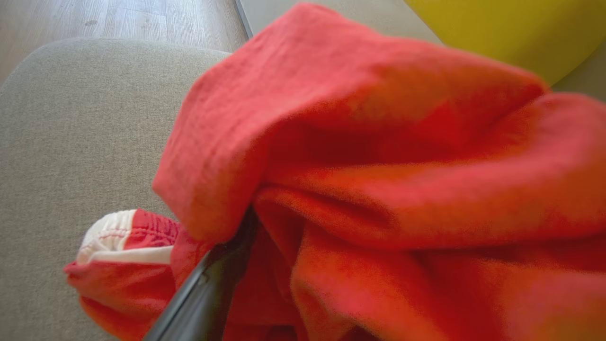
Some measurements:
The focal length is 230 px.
Compare the depth of point (106, 150) and point (144, 96); which is closer to the camera?
[A] point (144, 96)
[B] point (106, 150)
Answer:
B
the depth at point (66, 252)?
[A] 0.126 m
[B] 0.041 m
[C] 0.059 m
[D] 0.086 m
Answer:
A
Would you say point (559, 50) or point (138, 187) is farther from the camera?
[A] point (138, 187)
[B] point (559, 50)
Answer:
B
How far are point (106, 150) and point (138, 187) from each other?
[A] 0.022 m
[B] 0.042 m
Answer:
B
Along the viewing direction, how far away is point (65, 238)?
[A] 0.534 m
[B] 0.264 m
[C] 0.130 m
Answer:
C
how far apart point (559, 50) and point (41, 176)
[A] 0.503 m
[B] 0.919 m
Answer:
B
point (41, 176) further than 0.3 m from cam
[A] Yes
[B] No
Answer:
B
